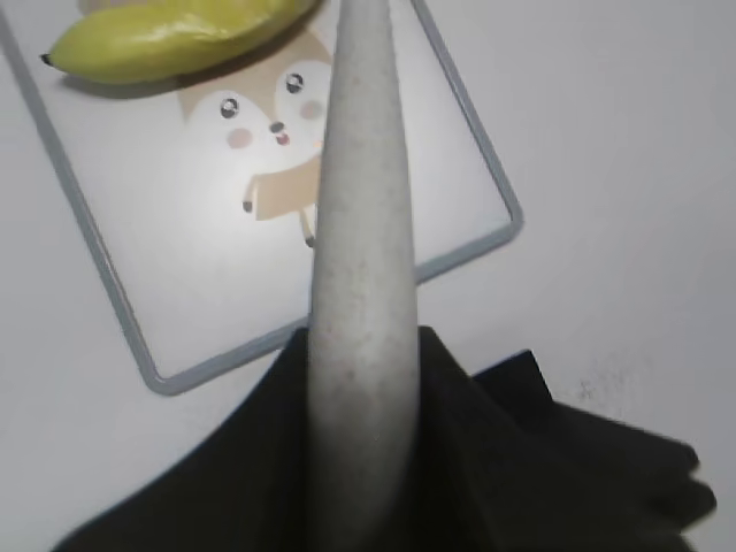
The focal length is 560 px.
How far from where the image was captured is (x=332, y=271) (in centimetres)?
8.9

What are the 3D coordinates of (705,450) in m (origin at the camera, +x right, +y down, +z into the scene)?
(0.193, 0.113, 0.328)

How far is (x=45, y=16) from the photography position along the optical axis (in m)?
0.310

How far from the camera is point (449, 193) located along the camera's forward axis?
0.325 metres

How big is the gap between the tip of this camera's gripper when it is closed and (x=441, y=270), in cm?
20.3

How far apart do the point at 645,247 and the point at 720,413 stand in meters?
0.105

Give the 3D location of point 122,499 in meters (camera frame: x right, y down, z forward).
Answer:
(-0.127, 0.125, 0.291)

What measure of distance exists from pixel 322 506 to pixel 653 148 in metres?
0.331

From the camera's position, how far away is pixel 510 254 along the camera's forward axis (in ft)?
1.076

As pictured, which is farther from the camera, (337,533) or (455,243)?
(455,243)

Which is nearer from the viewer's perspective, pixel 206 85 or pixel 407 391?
pixel 407 391

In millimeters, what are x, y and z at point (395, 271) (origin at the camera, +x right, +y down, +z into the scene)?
(4, 3, 89)

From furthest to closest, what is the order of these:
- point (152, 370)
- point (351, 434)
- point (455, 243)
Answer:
point (455, 243) > point (152, 370) > point (351, 434)

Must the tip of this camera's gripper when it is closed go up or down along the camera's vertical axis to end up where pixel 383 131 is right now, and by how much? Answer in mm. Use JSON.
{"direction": "up", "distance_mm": 46}

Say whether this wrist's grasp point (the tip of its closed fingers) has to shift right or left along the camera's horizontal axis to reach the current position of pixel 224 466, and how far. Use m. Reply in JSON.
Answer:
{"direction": "left", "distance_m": 0.017}

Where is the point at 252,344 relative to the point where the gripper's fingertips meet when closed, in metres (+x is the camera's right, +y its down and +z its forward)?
(-0.062, 0.023, 0.181)

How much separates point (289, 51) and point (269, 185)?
0.079 meters

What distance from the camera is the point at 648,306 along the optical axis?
33.4 cm

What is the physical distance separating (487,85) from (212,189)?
17.1 cm

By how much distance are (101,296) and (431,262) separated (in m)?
0.178

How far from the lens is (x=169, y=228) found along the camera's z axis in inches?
12.01

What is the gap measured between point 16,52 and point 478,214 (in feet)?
0.881

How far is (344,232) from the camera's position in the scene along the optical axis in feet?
0.296

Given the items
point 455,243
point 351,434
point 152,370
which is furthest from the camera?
point 455,243

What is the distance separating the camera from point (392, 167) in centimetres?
9.5

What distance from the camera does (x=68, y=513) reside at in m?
0.287
